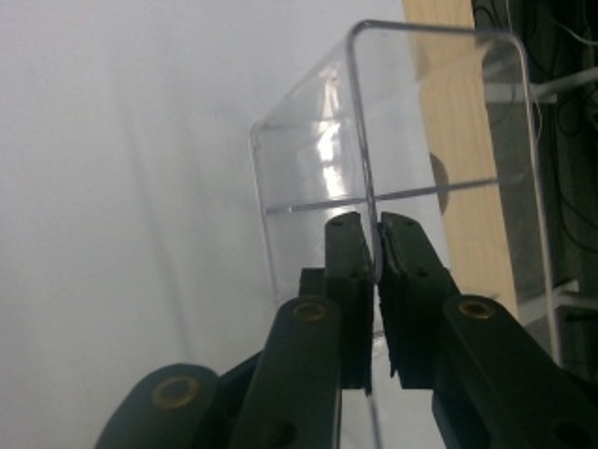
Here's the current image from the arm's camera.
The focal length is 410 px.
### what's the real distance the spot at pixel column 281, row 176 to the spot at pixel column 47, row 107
About 9 cm.

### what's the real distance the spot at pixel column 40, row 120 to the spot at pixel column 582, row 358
About 185 cm.

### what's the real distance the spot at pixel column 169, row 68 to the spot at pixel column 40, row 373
About 13 cm.

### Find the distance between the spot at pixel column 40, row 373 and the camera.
15 cm from the camera.

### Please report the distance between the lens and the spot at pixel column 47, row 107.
About 15 cm from the camera.

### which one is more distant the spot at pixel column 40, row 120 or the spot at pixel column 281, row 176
The spot at pixel column 281, row 176 is more distant.

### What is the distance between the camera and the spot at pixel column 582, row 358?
About 147 cm.

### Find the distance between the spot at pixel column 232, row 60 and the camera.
The camera is 19 cm from the spot at pixel column 232, row 60.

